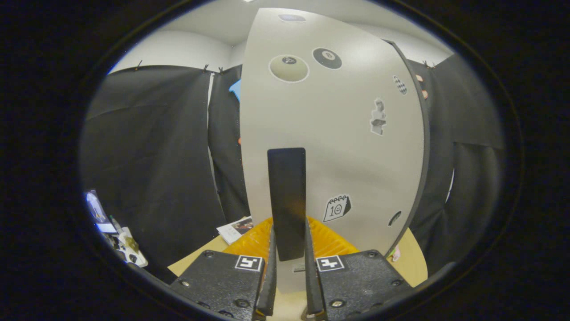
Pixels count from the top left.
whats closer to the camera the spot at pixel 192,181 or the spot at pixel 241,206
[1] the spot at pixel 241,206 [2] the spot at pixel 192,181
[2] the spot at pixel 192,181
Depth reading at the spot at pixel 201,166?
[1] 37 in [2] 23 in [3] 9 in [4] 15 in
[1] 37 in
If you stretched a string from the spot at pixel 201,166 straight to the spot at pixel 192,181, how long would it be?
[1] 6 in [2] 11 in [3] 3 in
[1] 6 in
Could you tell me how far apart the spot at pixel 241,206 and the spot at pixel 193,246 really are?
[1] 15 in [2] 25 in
[2] 25 in
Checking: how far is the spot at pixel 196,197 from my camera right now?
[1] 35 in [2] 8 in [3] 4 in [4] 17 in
[1] 35 in
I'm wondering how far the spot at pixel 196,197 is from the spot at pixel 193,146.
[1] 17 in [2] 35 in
[1] 17 in
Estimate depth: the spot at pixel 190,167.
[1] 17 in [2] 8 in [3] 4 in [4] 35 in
[4] 35 in
